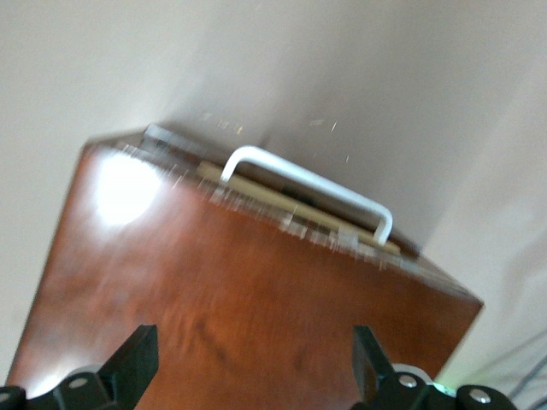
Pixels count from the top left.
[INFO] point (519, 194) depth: 19.8 inches.
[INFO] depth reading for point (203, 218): 9.3 inches.
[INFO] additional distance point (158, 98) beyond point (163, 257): 6.3 inches.
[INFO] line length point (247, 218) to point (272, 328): 3.8 inches.
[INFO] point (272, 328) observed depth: 10.5 inches.
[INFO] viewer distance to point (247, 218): 9.4 inches.
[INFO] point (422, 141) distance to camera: 18.1 inches.
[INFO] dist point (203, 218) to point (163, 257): 1.6 inches.
